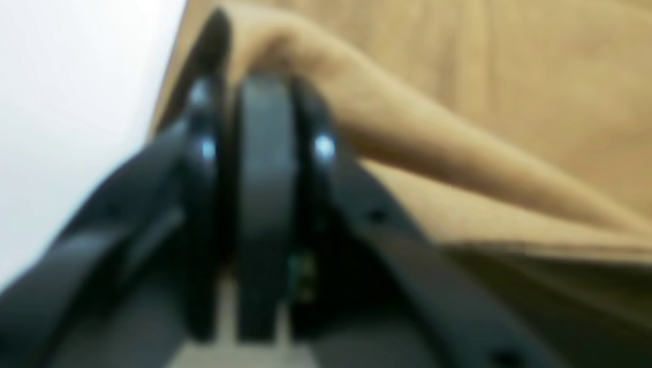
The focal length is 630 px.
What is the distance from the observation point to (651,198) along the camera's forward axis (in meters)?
0.220

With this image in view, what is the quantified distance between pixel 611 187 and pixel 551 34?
0.053 meters

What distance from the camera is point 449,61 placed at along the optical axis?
0.205 metres

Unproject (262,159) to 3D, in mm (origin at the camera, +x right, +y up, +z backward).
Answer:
(-10, 4, -99)

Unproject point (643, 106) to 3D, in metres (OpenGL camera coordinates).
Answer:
(0.102, 0.026, -0.219)

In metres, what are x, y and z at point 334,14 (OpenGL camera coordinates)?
(0.002, 0.053, -0.196)

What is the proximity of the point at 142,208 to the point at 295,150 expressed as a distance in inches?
1.11

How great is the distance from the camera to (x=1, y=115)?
174 mm

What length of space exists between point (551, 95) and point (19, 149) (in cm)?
16.7

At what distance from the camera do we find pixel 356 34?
197 mm

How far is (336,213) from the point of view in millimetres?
92

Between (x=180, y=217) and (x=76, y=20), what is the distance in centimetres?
11.5

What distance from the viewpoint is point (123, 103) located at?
0.594 feet

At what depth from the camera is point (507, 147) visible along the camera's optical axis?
18.7 centimetres

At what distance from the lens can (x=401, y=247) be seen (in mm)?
84

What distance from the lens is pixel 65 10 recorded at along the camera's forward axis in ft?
0.584
